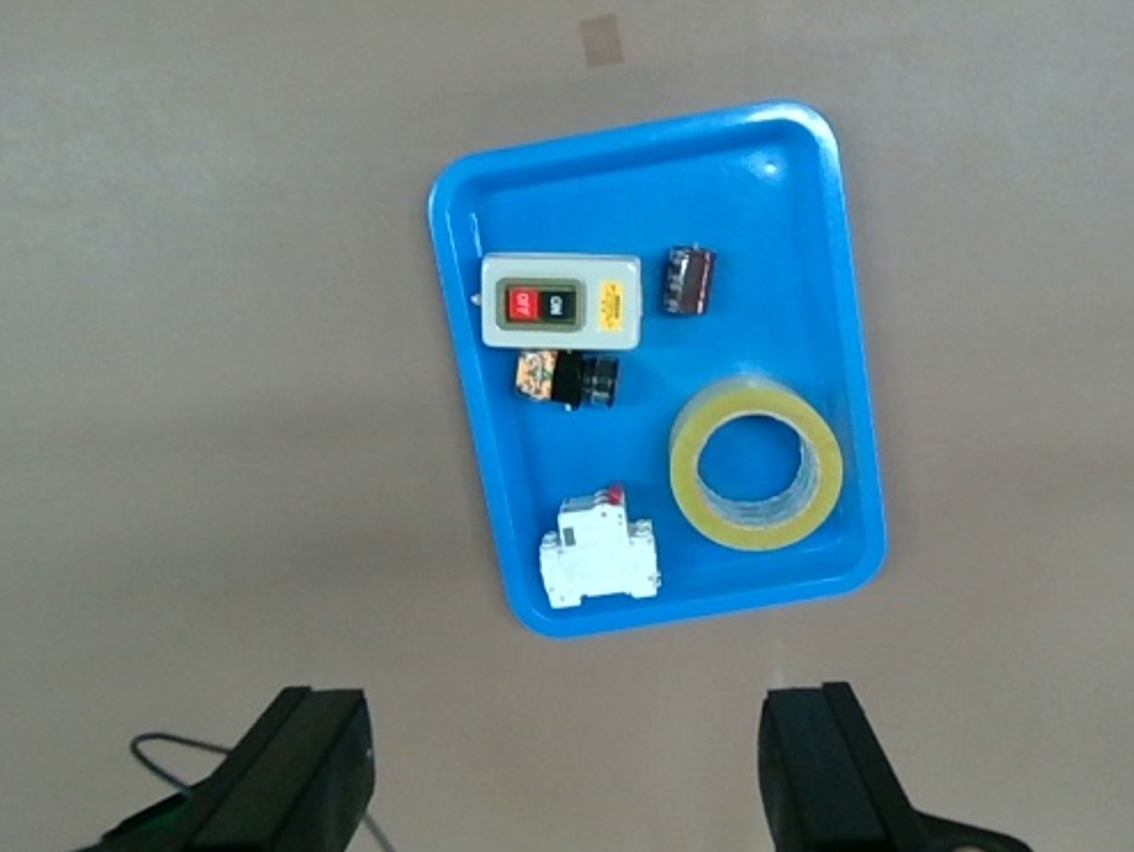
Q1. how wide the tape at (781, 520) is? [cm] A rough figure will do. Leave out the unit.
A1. 11

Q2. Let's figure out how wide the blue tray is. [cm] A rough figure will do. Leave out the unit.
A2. 26

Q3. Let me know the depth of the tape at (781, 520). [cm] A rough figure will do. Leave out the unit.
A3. 59

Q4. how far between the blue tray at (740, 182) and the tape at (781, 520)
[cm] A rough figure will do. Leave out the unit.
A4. 23

